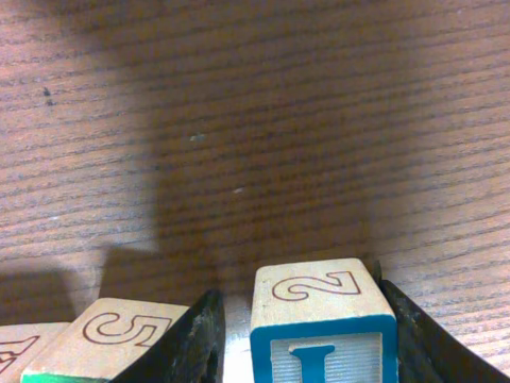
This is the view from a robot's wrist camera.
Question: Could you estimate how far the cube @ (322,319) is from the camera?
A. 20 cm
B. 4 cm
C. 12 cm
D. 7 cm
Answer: D. 7 cm

